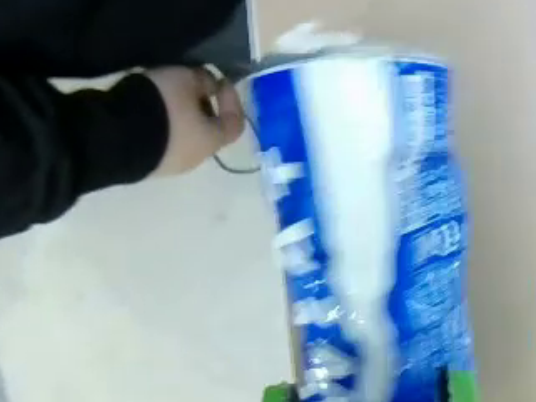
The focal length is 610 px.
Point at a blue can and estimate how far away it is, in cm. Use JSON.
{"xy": [361, 174], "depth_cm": 13.1}
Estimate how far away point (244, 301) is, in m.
1.142
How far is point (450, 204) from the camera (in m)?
0.141
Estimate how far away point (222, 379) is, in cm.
118.9
